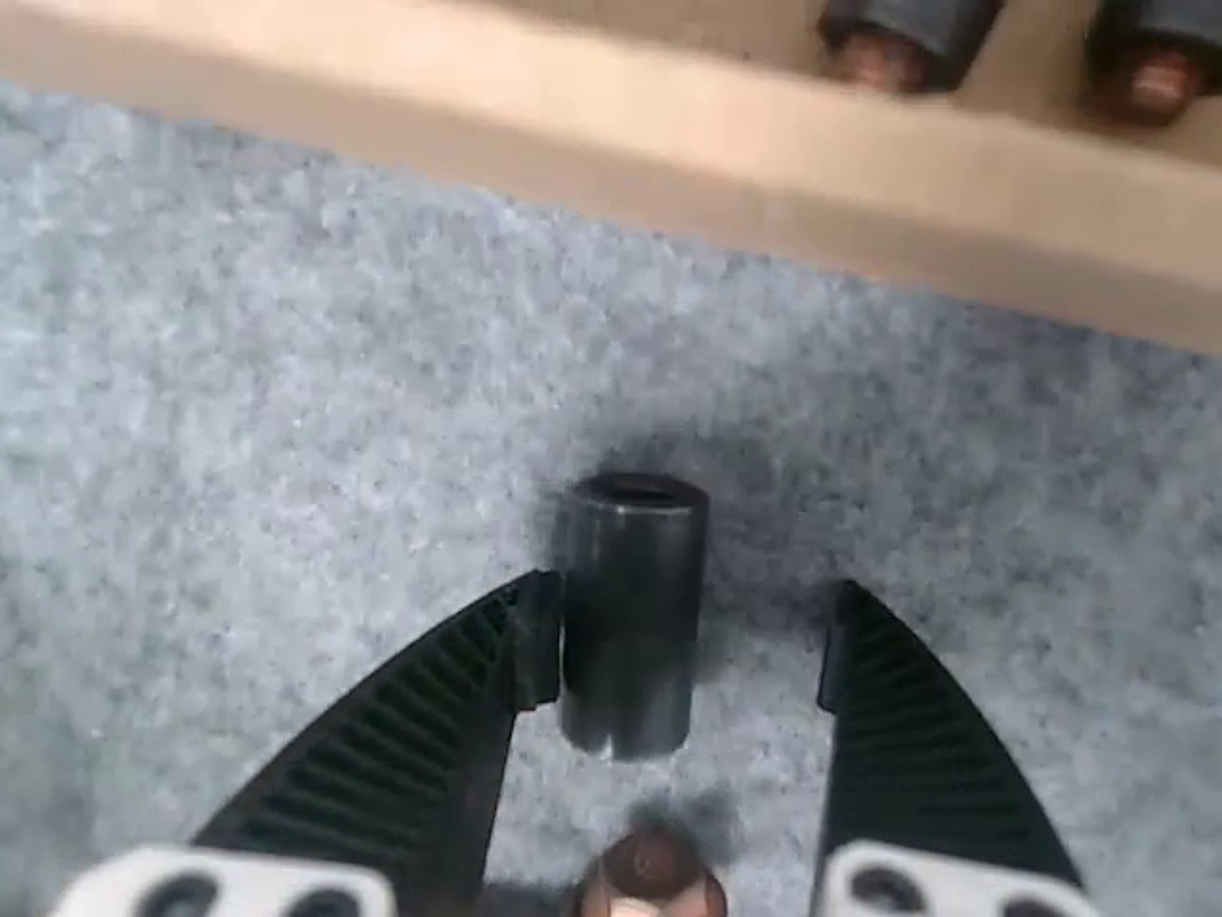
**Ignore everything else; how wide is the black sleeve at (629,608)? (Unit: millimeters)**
17

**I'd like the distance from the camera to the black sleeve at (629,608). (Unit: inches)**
4.2

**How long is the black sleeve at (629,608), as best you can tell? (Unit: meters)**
0.036

